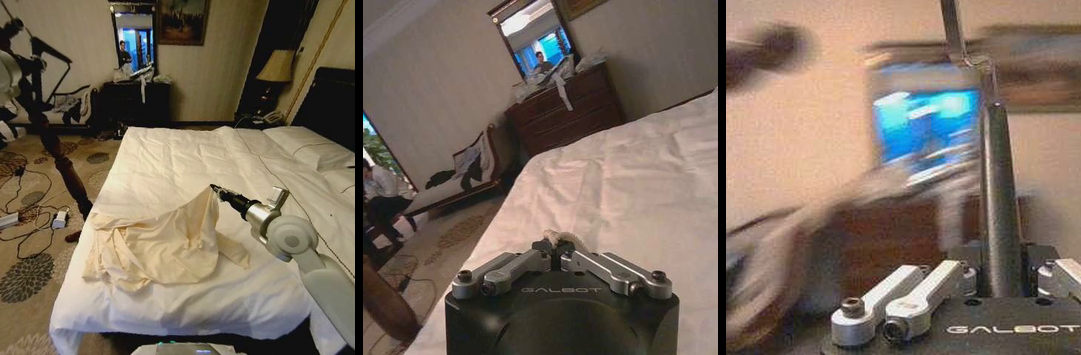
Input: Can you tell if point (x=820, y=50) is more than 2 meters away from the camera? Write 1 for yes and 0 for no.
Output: 1
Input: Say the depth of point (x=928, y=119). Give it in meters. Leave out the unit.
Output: 3.23
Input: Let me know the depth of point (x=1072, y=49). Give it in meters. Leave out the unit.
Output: 3.14
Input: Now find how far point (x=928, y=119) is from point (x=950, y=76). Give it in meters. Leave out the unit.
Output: 0.33
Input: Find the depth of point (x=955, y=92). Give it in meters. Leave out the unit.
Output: 3.22
